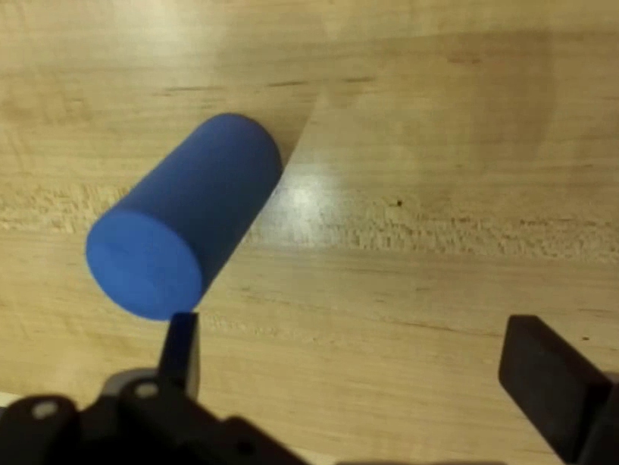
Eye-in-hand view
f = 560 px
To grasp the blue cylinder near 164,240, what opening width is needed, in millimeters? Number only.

34

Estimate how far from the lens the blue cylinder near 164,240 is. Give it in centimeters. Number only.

14.5

